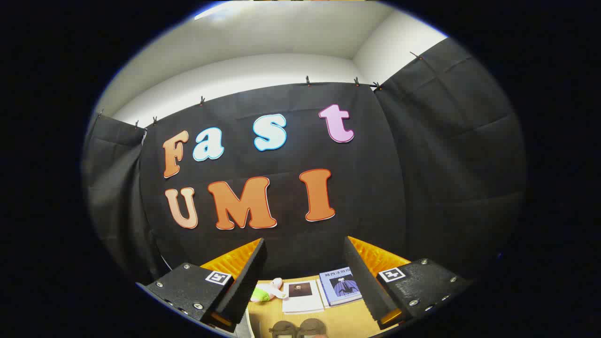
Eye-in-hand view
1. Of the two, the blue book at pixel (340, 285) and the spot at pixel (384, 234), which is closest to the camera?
The blue book at pixel (340, 285)
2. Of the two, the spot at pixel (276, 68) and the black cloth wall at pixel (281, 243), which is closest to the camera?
The black cloth wall at pixel (281, 243)
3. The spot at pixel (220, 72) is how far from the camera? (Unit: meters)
1.034 meters
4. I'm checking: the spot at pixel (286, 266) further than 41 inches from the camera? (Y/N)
N
